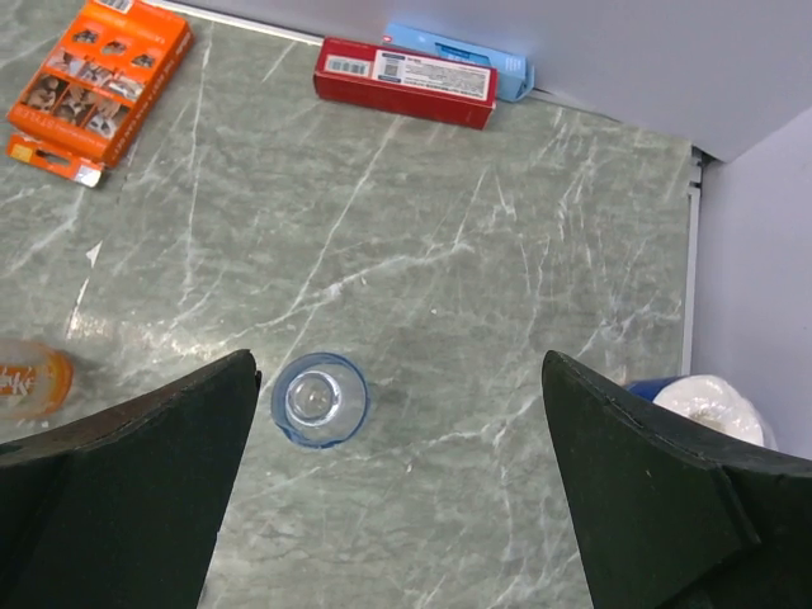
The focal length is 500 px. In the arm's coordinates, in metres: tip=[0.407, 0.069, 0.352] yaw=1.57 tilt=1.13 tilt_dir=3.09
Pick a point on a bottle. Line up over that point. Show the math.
Bottle: at (34, 373)
Where the gripper would land: (375, 409)
Gap right in the picture: about -0.275 m
Gap up in the picture: about 0.024 m
Picture right, in the arm's axes = (cos(yaw), sin(yaw)) = (cos(1.57), sin(1.57)) = (0.001, 1.000)
Picture up, in the arm's axes = (-sin(yaw), cos(yaw)) = (-1.000, 0.001)
Move = gap right * picture right + gap up * picture up = -0.275 * (0.001, 1.000) + 0.024 * (-1.000, 0.001) = (-0.024, -0.275) m
New position = tip + move = (0.407, 0.069) + (-0.024, -0.275) = (0.383, -0.206) m
Length of the move = sqrt((-0.024)^2 + (-0.275)^2) = 0.276 m
Already lined up (within 0.02 m)? 0.276 >= 0.02, so no
